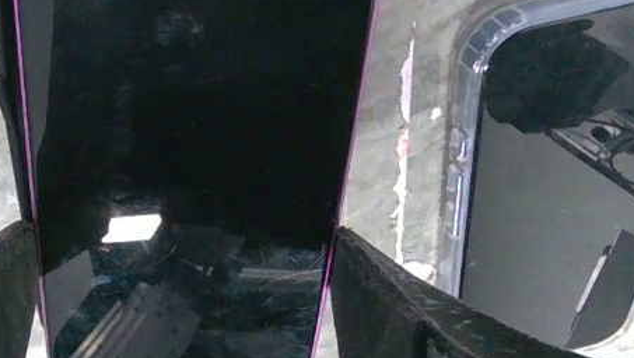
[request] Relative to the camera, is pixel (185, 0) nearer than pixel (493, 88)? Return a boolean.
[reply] true
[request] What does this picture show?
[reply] A dark, glossy phone-like device with thin purple edges sits between two black gripper fingers, above a worn grey surface with a clear-rimmed, reflective object to the right.
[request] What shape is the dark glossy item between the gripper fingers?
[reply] It is a flat rectangle.
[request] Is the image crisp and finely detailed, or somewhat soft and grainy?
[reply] Somewhat soft and grainy
